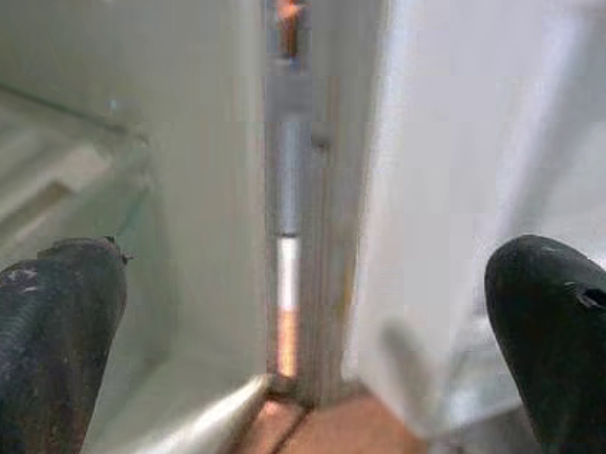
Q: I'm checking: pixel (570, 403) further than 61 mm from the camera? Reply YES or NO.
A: YES
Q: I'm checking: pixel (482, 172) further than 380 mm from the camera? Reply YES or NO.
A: NO
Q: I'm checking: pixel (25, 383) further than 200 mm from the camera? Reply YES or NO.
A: NO
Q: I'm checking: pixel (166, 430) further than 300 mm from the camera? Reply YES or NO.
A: YES
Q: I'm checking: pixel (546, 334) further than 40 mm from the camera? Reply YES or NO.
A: YES
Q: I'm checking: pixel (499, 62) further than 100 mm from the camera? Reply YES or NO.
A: YES
